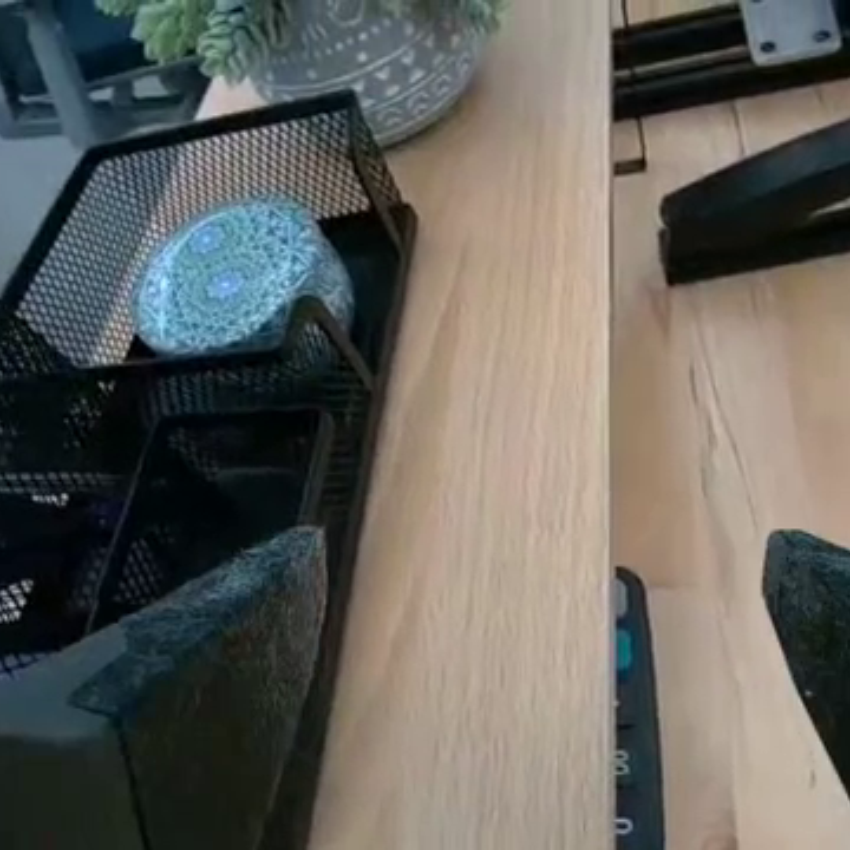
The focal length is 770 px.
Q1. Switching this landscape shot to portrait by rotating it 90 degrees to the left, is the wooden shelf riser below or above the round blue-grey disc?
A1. above

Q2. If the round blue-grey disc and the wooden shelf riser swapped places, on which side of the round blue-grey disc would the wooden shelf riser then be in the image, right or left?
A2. left

